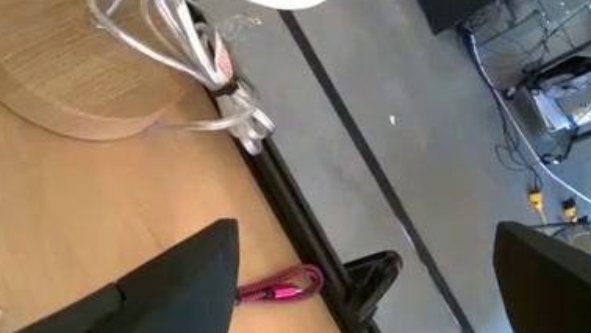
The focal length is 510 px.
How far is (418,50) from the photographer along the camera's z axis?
2.493m

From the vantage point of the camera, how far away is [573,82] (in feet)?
9.627

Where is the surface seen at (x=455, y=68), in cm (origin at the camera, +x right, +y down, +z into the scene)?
(87.5, -53.7, 270.3)

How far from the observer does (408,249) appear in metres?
1.897

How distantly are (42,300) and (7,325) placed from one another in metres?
0.020

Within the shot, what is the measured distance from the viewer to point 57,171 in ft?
1.017

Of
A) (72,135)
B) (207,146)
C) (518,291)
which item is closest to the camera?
(518,291)

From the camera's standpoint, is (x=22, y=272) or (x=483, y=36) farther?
(x=483, y=36)

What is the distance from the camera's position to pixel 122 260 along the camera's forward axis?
0.317 m

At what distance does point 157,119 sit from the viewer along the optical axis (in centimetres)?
33.8

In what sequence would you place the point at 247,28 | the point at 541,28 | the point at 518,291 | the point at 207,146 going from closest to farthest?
1. the point at 518,291
2. the point at 207,146
3. the point at 247,28
4. the point at 541,28

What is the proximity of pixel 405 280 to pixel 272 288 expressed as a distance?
1.560 meters

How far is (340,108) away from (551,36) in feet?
6.121

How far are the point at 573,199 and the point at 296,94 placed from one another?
2.262 meters

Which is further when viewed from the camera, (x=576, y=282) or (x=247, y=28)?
(x=247, y=28)

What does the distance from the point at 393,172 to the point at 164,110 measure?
68.23 inches

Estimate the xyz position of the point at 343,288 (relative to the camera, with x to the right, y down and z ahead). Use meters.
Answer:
(0.039, 0.097, 0.404)

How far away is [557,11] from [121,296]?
2915 mm

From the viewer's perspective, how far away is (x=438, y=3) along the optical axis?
262.5 centimetres

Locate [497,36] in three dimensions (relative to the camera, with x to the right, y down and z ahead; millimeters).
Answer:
(1157, -741, 2810)

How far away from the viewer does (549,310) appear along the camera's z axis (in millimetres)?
84

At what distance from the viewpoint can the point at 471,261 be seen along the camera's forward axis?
84.79 inches

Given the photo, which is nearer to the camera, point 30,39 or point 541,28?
point 30,39
